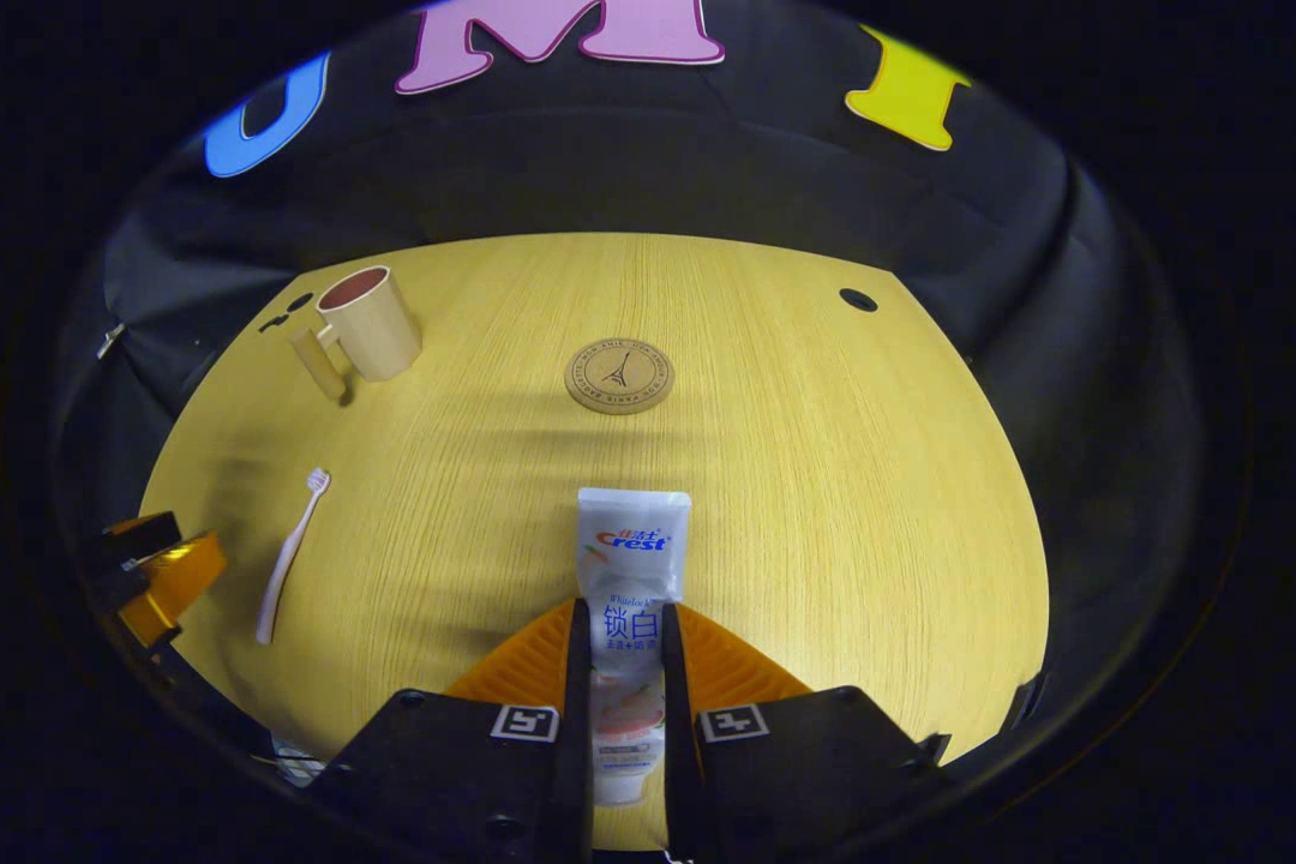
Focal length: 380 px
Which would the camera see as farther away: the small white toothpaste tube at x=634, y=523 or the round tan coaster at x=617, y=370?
The round tan coaster is further away.

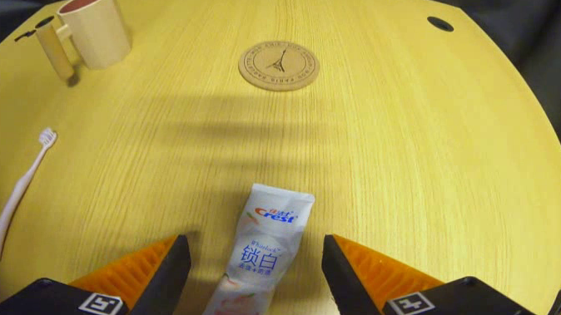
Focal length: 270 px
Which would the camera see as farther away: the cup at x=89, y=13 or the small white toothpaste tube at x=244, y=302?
The cup is further away.

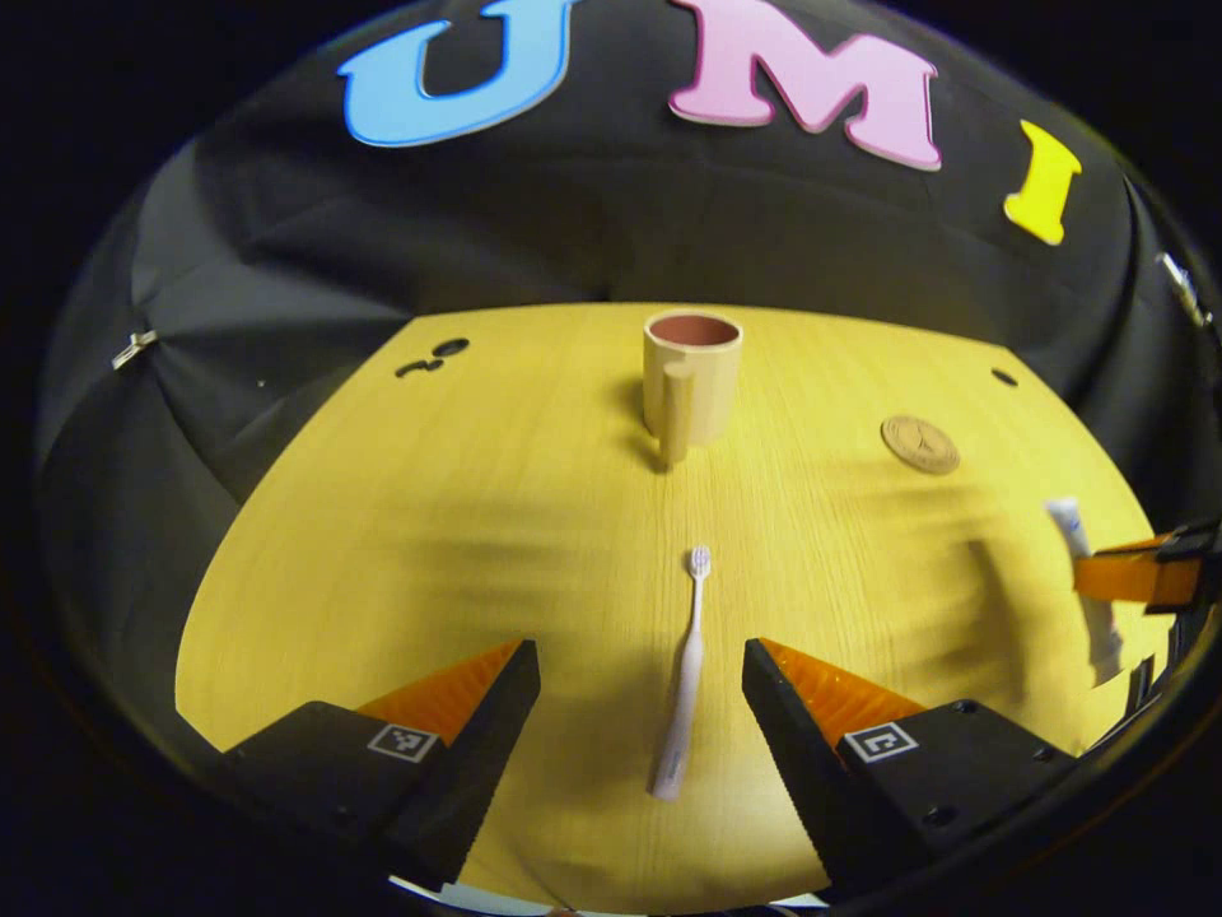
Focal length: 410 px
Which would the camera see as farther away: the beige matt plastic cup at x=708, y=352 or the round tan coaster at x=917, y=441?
The round tan coaster is further away.

